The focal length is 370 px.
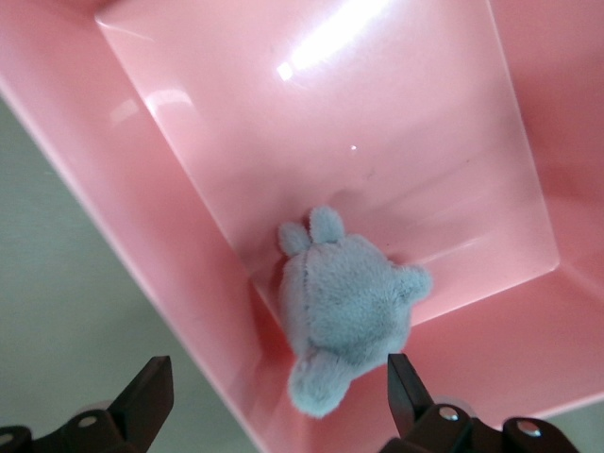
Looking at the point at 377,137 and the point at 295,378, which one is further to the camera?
the point at 377,137

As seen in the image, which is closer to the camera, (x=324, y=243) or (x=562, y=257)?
(x=324, y=243)

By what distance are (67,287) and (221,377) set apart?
0.164m

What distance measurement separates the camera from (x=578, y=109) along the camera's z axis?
188 mm

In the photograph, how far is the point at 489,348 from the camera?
24.8 cm

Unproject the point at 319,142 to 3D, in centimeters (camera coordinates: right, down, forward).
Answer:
(1.0, -5.7, 24.6)

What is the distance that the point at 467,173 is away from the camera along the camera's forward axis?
251 mm

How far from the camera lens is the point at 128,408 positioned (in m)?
0.113

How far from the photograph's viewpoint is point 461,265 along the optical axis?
0.907 feet

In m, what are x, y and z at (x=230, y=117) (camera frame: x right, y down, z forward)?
(-0.048, -0.073, 0.240)

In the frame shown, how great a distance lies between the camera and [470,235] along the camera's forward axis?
26.7cm

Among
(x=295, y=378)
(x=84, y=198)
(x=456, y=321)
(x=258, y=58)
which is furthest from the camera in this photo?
(x=456, y=321)

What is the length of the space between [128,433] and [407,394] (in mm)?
89

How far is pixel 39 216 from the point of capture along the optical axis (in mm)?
262

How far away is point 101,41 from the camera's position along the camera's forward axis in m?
0.221

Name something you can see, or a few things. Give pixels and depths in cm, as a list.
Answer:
- pink bin (190, 236): 23.1 cm

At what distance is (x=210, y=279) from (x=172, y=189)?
2.47 inches

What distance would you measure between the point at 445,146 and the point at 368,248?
3.44 inches
